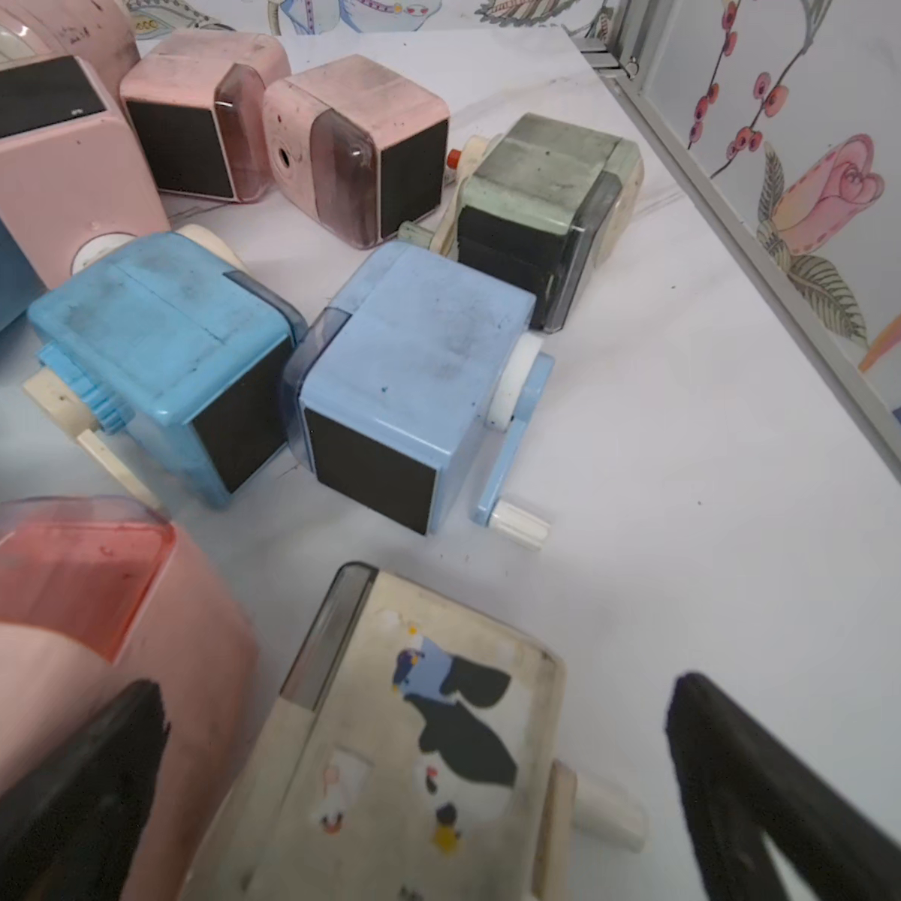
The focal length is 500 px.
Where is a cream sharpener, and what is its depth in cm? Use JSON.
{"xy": [407, 741], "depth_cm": 10.8}
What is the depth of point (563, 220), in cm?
19.2
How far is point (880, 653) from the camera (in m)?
0.166
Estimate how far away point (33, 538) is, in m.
0.113
